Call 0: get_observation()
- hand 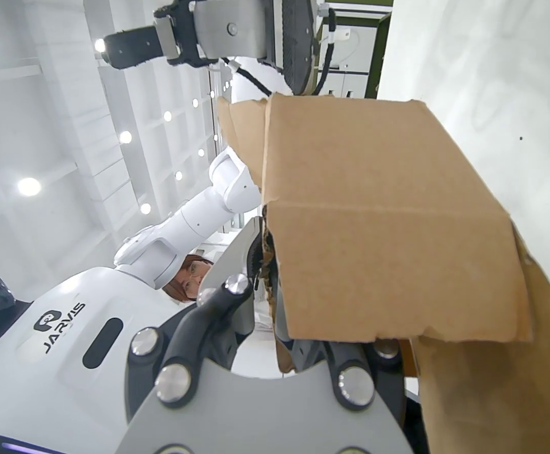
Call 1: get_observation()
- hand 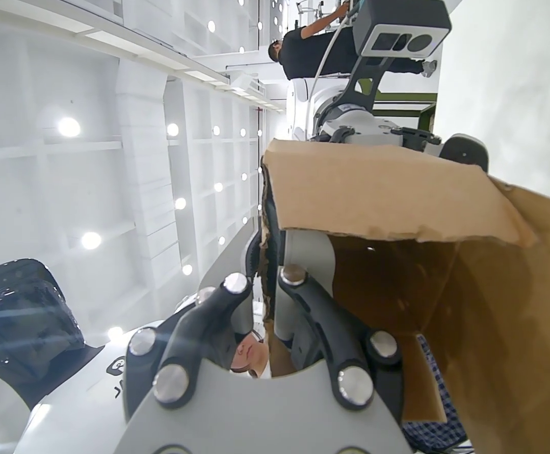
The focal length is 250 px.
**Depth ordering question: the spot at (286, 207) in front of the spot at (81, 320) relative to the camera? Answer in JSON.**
{"answer": true}

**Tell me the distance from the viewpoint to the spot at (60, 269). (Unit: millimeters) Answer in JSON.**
{"answer_mm": 3465}

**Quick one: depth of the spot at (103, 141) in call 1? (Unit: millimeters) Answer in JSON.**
{"answer_mm": 3768}

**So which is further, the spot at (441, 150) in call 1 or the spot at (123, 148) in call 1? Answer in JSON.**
{"answer": "spot at (123, 148) in call 1"}

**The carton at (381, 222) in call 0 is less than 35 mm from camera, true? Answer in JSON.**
{"answer": false}

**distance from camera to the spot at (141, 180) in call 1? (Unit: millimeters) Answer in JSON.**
{"answer_mm": 4142}

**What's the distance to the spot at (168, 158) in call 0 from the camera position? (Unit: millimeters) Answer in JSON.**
{"answer_mm": 5232}

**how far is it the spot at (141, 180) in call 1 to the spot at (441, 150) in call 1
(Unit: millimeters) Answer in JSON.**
{"answer_mm": 4712}

